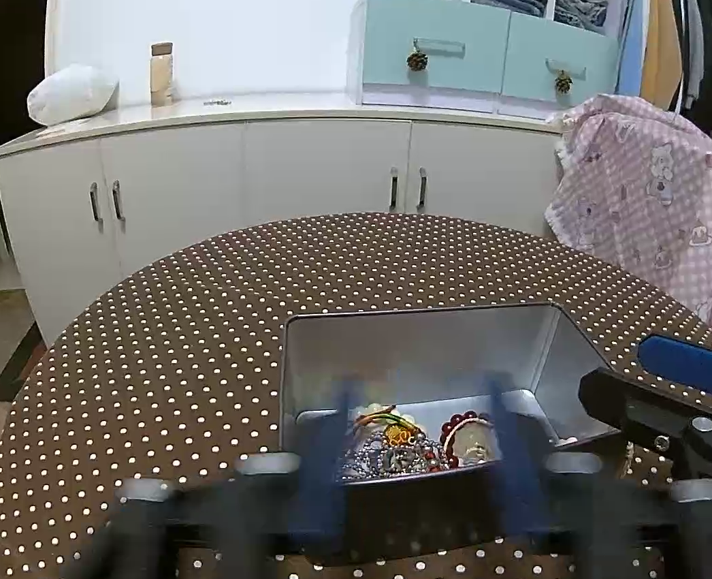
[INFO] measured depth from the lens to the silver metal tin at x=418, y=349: 8.2 in
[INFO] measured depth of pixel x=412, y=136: 35.8 in
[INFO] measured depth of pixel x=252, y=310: 12.2 in
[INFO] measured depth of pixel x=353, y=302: 12.8 in
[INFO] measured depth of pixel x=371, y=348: 8.0 in
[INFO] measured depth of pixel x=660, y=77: 33.3 in
